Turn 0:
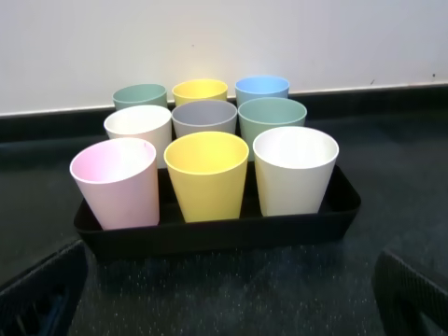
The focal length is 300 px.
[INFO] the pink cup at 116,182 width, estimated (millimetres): 65
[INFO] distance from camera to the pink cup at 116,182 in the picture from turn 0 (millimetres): 237
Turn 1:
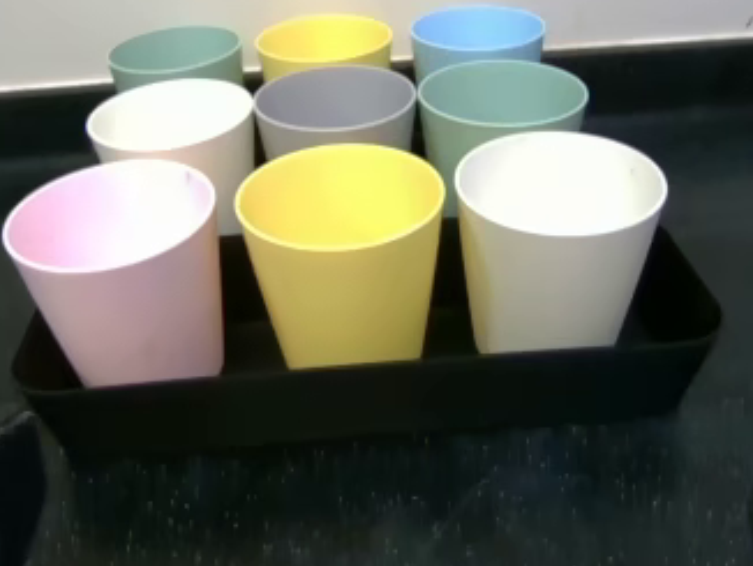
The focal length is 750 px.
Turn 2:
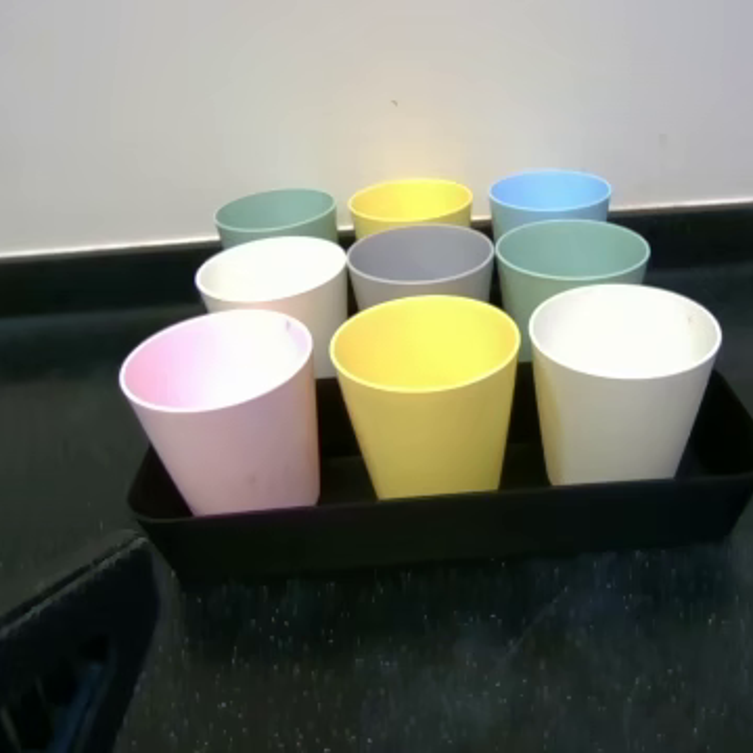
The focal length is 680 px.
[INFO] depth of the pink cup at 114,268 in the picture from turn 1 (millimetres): 236
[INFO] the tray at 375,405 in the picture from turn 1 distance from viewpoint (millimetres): 269
